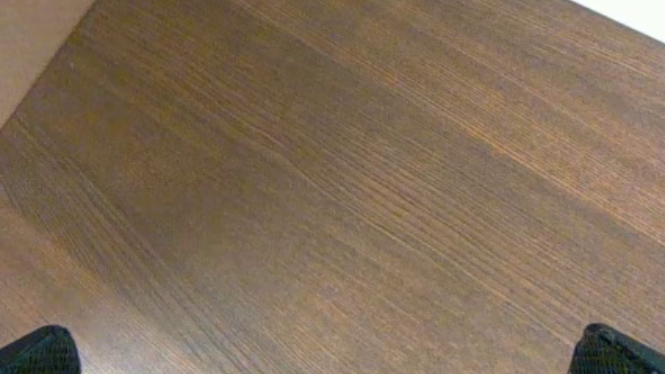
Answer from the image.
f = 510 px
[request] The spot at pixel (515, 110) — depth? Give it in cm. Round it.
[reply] 42
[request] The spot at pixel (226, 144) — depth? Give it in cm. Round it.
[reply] 46
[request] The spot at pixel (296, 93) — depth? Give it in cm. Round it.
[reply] 46
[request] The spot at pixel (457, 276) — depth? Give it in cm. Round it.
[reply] 40
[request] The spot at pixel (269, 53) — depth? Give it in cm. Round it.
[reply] 47
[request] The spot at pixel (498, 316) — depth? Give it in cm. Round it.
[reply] 39
